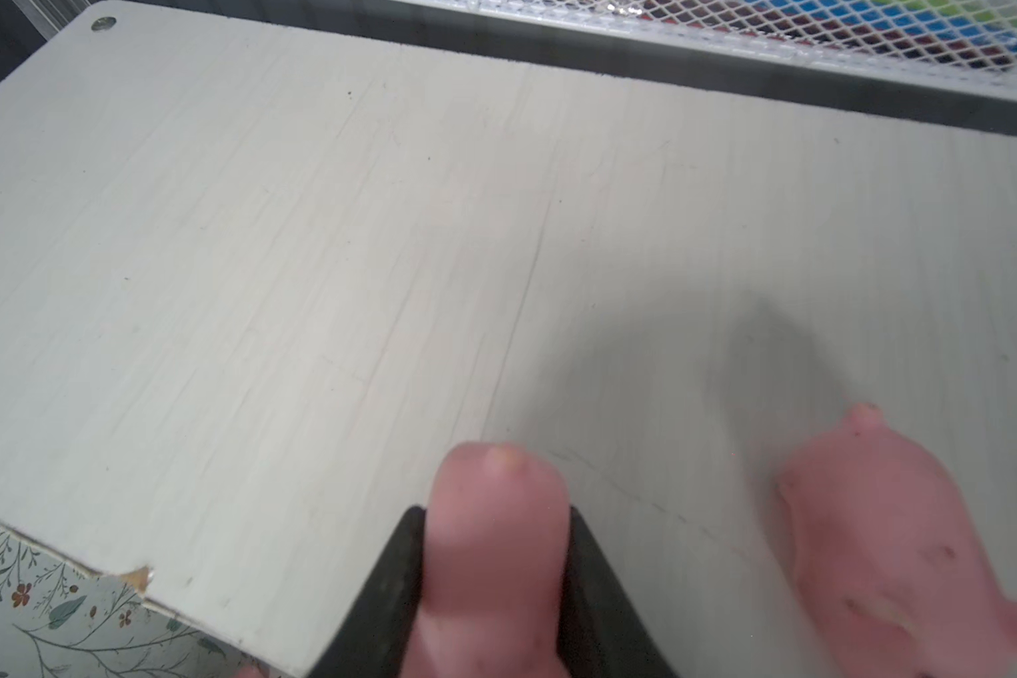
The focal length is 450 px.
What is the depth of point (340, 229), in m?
0.155
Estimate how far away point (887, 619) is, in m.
0.075
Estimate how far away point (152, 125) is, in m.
0.188
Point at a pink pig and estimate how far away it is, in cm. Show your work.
Pixel: (914, 616)
Edge pixels: (822, 636), (966, 513)
Apparent size = √((966 − 822)² + (636 − 513)²) = 189 px
Real size ≈ 3.4 cm
Depth = focal length × real size / apparent size = 450 × 3.4 / 189 = 8.1 cm
